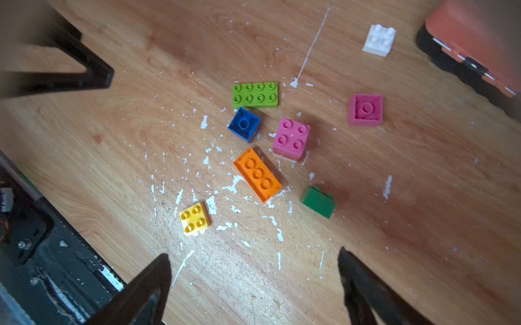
[request] Robot, how far are your fingertips from the pink brick @ (290, 140)?
[reply] Distance is 4.8 in.
[request] Moving forward 2 in along where it's aimed, does the hand stay short of the yellow brick @ (194, 218)? True or false?
[reply] True
[request] What is the green brick @ (252, 95)'s position relative to the fingertips, in the tool frame?
[reply] Roughly 0.2 in to the left, 1.9 in up and 7.9 in forward.
[request] Estimate how far the yellow brick @ (194, 218) sits to the left or right of the gripper tips.
[reply] Roughly 3.2 in to the left.
